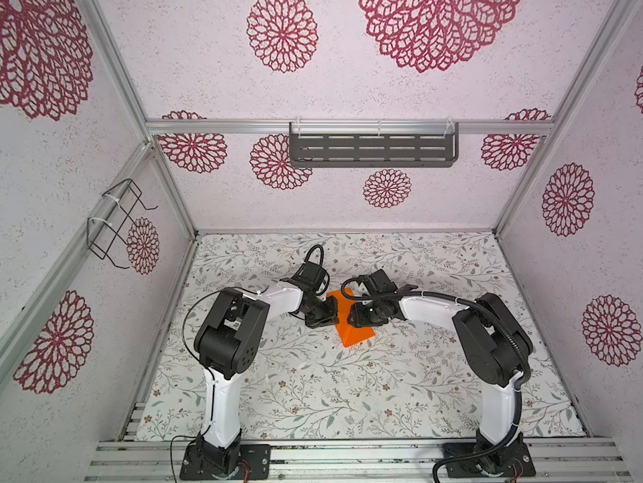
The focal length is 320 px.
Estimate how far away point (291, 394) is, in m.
0.858
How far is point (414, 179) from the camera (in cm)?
112.1
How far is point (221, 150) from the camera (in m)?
1.022
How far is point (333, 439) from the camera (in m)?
0.794
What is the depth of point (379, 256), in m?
1.166
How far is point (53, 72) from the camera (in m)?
0.652
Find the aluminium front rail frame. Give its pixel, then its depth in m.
(141, 462), 0.770 m
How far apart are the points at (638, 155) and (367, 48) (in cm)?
66.7
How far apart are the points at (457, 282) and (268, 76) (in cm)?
84.6
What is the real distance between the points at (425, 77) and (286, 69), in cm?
36.7
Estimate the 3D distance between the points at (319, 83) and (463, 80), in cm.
38.8
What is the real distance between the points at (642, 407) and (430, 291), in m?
0.553
